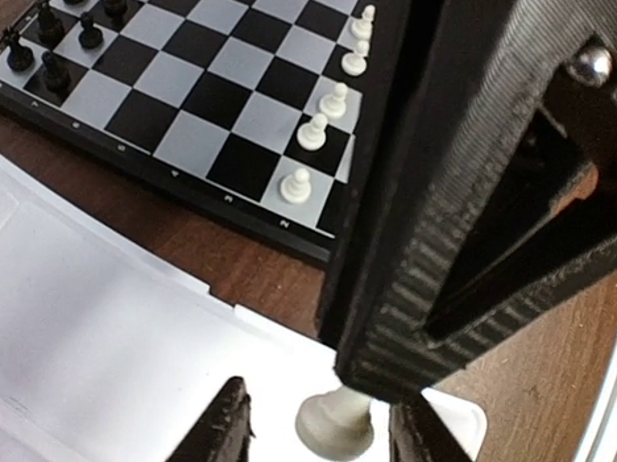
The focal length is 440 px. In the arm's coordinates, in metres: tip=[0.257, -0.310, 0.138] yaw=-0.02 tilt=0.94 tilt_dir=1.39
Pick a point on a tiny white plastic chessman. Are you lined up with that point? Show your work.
Tiny white plastic chessman: pixel (335, 419)
Spot straight below the gripper: (321, 398)
Error right in the picture ≈ 0.002 m
Error up in the picture ≈ -0.005 m
Picture right, in the arm's axes = (cos(yaw), sin(yaw)) = (cos(-0.02), sin(-0.02)) = (1.000, -0.020)
Picture up, in the arm's axes = (-sin(yaw), cos(yaw)) = (0.020, 1.000)
Move = error right * picture right + error up * picture up = 0.002 * (1.000, -0.020) + (-0.005) * (0.020, 1.000) = (0.002, -0.005) m
Target = tip + move = (0.257, -0.310) + (0.002, -0.005) = (0.259, -0.315) m
Length of the move = sqrt(0.002^2 + (-0.005)^2) = 0.005 m
Lined up (within 0.02 m)? 0.005 < 0.02, so yes
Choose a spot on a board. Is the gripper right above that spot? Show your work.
Board: pixel (201, 86)
Spot straight below the gripper: (321, 398)
Error right in the picture ≈ -0.049 m
Error up in the picture ≈ 0.163 m
Picture right, in the arm's axes = (cos(yaw), sin(yaw)) = (cos(-0.02), sin(-0.02)) = (1.000, -0.020)
Picture up, in the arm's axes = (-sin(yaw), cos(yaw)) = (0.020, 1.000)
Move = error right * picture right + error up * picture up = -0.049 * (1.000, -0.020) + 0.163 * (0.020, 1.000) = (-0.046, 0.164) m
Target = tip + move = (0.257, -0.310) + (-0.046, 0.164) = (0.211, -0.146) m
Length of the move = sqrt((-0.046)^2 + 0.164^2) = 0.170 m
Lined up (within 0.02 m)? 0.170 >= 0.02, so no
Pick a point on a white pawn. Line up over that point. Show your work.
White pawn: pixel (332, 103)
Spot straight below the gripper: (321, 398)
Error right in the picture ≈ 0.028 m
Error up in the picture ≈ 0.158 m
Picture right, in the arm's axes = (cos(yaw), sin(yaw)) = (cos(-0.02), sin(-0.02)) = (1.000, -0.020)
Picture up, in the arm's axes = (-sin(yaw), cos(yaw)) = (0.020, 1.000)
Move = error right * picture right + error up * picture up = 0.028 * (1.000, -0.020) + 0.158 * (0.020, 1.000) = (0.031, 0.157) m
Target = tip + move = (0.257, -0.310) + (0.031, 0.157) = (0.288, -0.153) m
Length of the move = sqrt(0.031^2 + 0.157^2) = 0.160 m
Lined up to begin with (within 0.02 m)? 0.160 >= 0.02, so no
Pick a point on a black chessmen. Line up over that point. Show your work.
Black chessmen: pixel (91, 36)
Spot straight below the gripper: (321, 398)
Error right in the picture ≈ -0.124 m
Error up in the picture ≈ 0.187 m
Picture right, in the arm's axes = (cos(yaw), sin(yaw)) = (cos(-0.02), sin(-0.02)) = (1.000, -0.020)
Picture up, in the arm's axes = (-sin(yaw), cos(yaw)) = (0.020, 1.000)
Move = error right * picture right + error up * picture up = -0.124 * (1.000, -0.020) + 0.187 * (0.020, 1.000) = (-0.120, 0.189) m
Target = tip + move = (0.257, -0.310) + (-0.120, 0.189) = (0.137, -0.121) m
Length of the move = sqrt((-0.120)^2 + 0.189^2) = 0.224 m
Lined up to begin with (within 0.02 m)? 0.224 >= 0.02, so no
